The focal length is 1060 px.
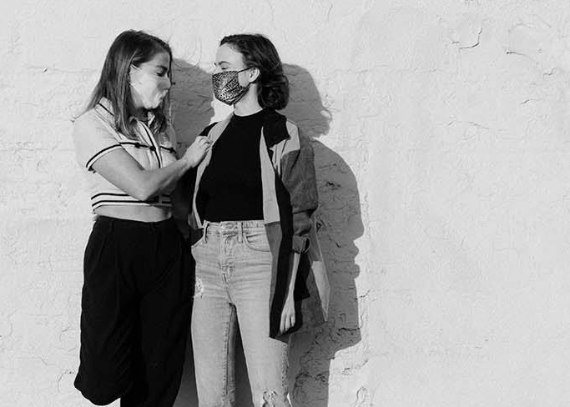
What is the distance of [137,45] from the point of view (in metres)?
4.28

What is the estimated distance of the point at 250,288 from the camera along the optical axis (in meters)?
4.27

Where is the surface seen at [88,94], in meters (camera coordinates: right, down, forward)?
(-0.85, -0.47, 4.55)

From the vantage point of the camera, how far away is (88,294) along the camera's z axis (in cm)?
425

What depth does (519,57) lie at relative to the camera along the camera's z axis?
15.4ft

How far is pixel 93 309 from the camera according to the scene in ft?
13.9

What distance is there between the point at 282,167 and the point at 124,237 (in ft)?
2.27

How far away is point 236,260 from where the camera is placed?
14.0 ft

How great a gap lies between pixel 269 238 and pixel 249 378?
65cm

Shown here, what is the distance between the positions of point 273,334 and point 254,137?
797 mm

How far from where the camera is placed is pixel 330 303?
4.67m

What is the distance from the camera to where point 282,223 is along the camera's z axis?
13.9ft

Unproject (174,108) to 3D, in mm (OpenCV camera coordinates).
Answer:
(-486, -418, 4623)

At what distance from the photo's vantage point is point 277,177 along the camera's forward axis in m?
4.24

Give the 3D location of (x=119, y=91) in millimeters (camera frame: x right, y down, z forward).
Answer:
(-669, -454, 4266)
